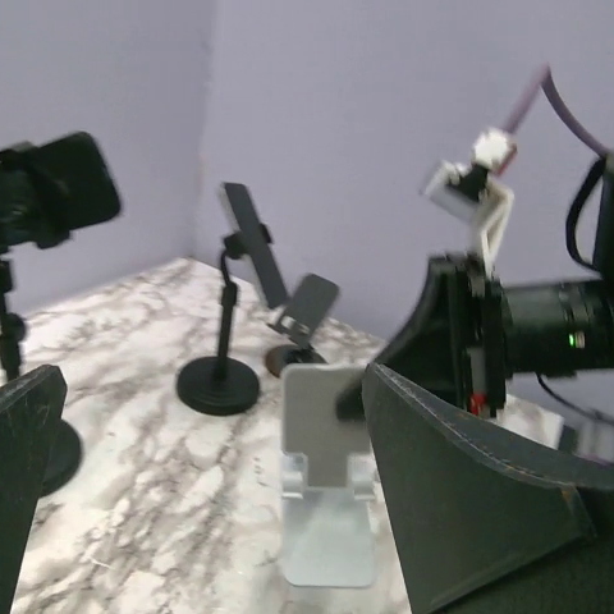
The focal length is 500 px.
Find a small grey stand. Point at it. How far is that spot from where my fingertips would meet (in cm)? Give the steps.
Where the fingertips would meet: at (212, 377), depth ≈ 14.9 cm
Small grey stand: at (326, 476), depth ≈ 34.8 cm
Ahead = object depth - fingertip depth = 34.8 - 14.9 = 19.9 cm
Right of the fingertips ≈ 7.0 cm
Down from the fingertips ≈ 9.5 cm
Distance = √(ahead² + right² + down²) = √(19.9² + 7.0² + 9.5²) = 23.1 cm
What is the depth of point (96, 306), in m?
0.82
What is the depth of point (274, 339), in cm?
79.3
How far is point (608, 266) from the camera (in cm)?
26.7
